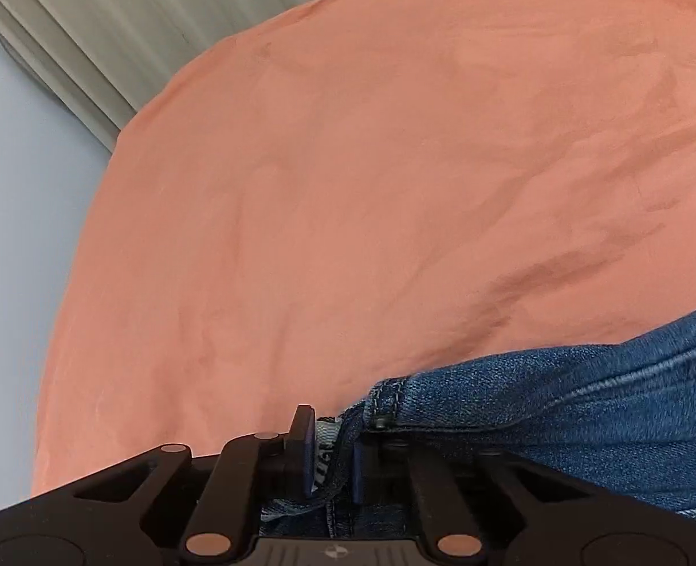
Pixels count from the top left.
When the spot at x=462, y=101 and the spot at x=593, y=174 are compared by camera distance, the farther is the spot at x=462, y=101.
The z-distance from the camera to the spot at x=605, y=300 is 0.149 m.
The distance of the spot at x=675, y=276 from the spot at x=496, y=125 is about 0.129 m.
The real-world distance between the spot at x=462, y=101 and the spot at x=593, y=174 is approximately 0.098 m.
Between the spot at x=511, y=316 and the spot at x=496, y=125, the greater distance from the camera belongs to the spot at x=496, y=125.
